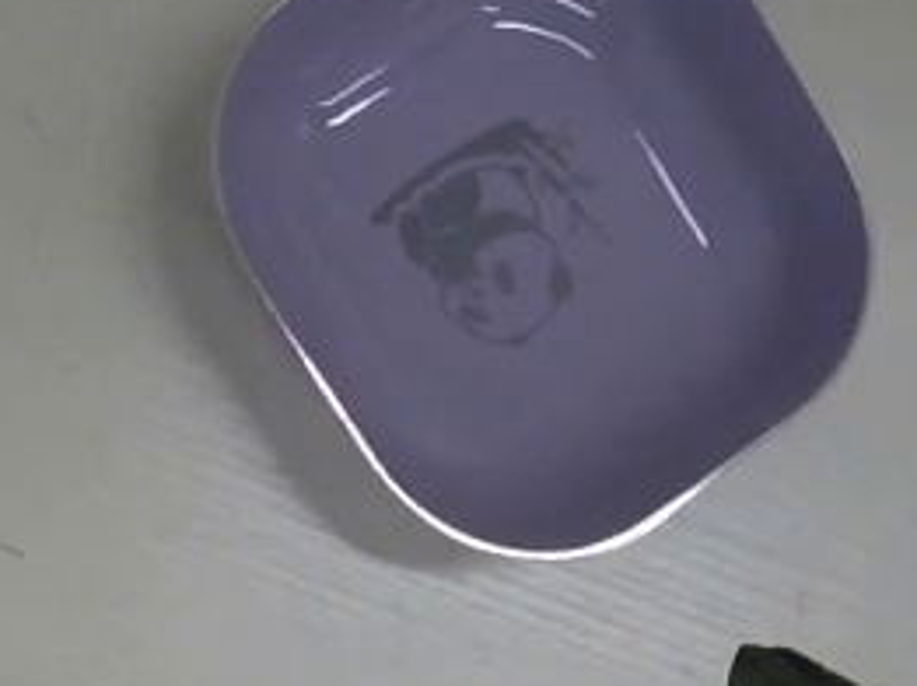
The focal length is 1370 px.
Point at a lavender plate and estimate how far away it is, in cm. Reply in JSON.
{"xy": [544, 201], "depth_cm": 34.4}
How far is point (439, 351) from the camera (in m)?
0.335
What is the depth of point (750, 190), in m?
0.345
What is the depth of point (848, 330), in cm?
32.9
